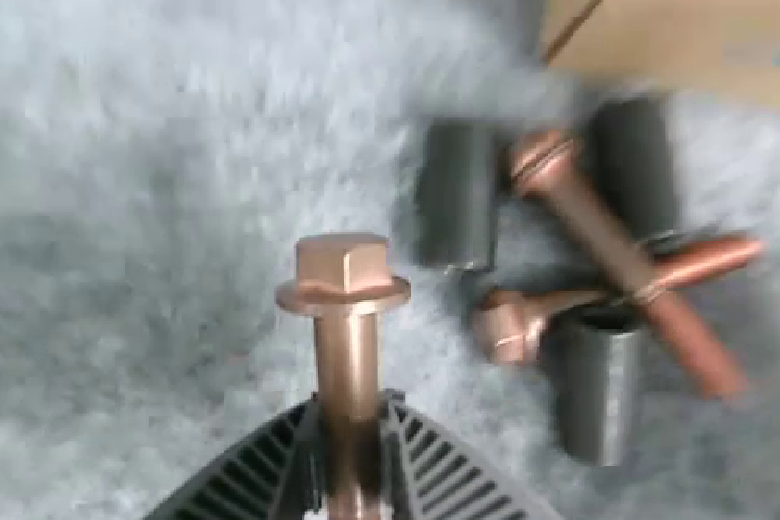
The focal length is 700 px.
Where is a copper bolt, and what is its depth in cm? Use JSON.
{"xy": [545, 175], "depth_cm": 16.1}
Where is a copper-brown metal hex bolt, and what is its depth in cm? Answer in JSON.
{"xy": [509, 319], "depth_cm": 15.9}
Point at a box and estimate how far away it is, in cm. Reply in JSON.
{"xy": [763, 24], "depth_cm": 13.8}
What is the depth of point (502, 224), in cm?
17.3
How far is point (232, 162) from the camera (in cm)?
17.0
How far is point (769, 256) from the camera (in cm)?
17.6
